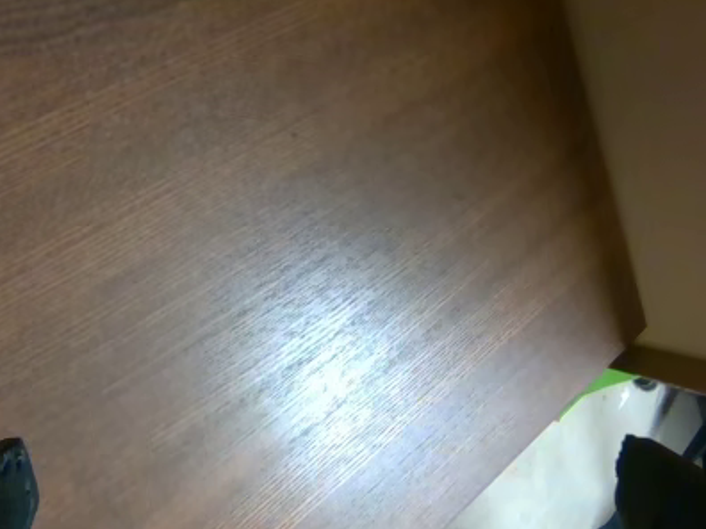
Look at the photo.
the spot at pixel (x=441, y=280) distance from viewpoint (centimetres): 39
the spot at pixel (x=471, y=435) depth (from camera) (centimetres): 43
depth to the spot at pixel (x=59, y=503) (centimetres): 27
